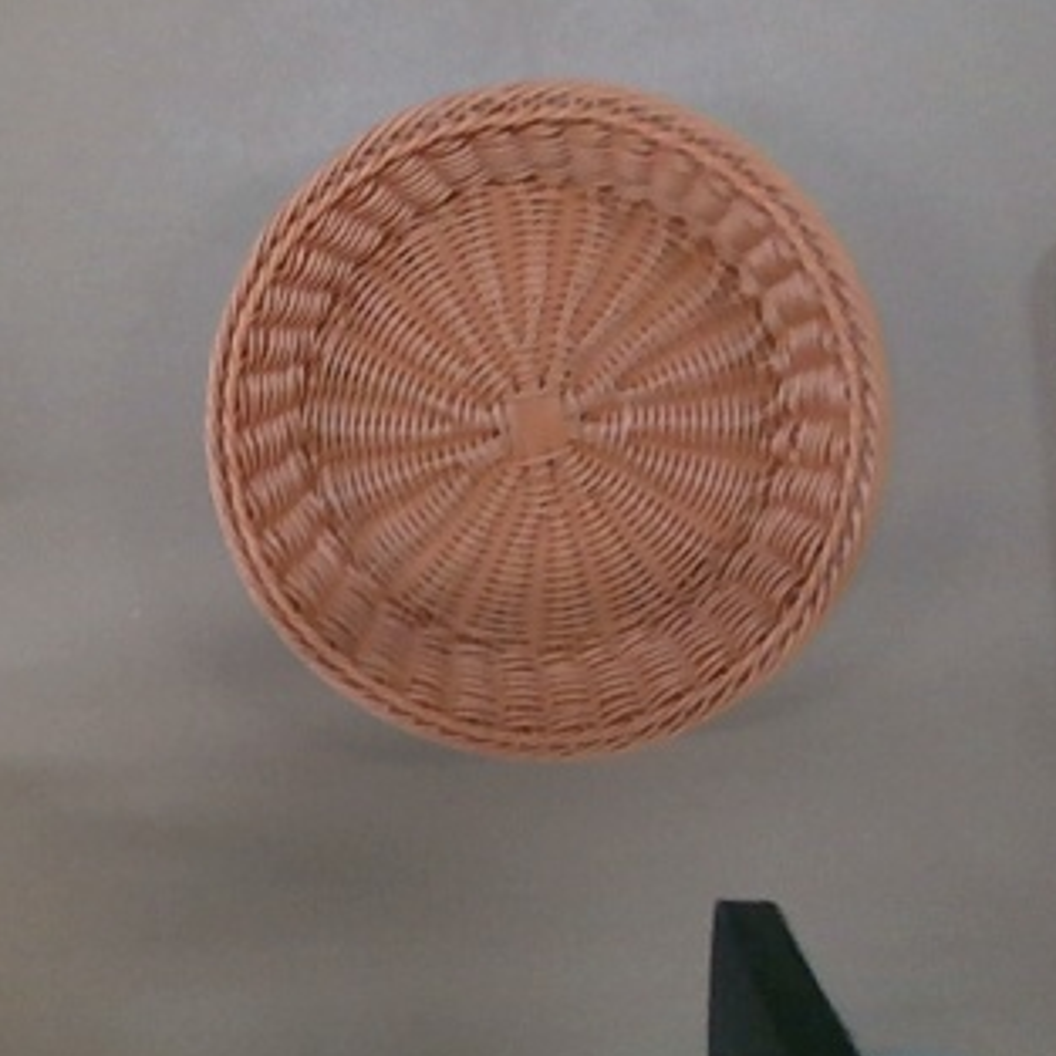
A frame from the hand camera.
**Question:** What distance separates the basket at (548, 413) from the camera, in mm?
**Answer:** Roughly 606 mm.

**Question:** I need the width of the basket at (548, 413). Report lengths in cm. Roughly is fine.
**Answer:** Roughly 29 cm.

